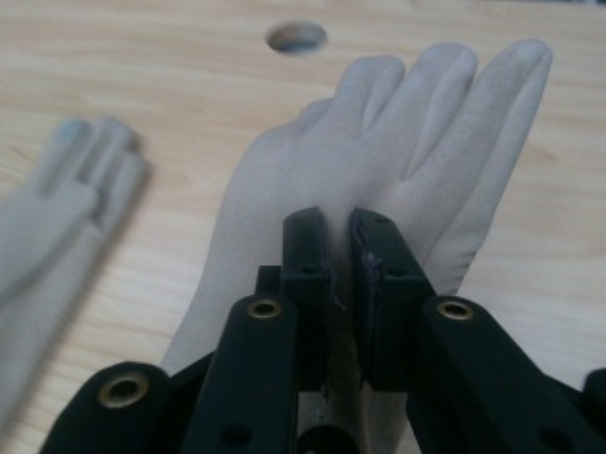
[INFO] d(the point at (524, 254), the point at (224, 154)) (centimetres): 18.3
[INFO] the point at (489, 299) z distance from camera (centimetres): 20.2
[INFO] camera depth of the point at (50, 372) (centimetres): 19.2
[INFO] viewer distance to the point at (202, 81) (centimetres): 31.6
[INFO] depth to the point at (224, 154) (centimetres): 26.8
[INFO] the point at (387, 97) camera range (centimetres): 13.3
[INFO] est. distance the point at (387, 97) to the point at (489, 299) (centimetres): 12.0
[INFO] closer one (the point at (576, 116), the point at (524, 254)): point at (524, 254)
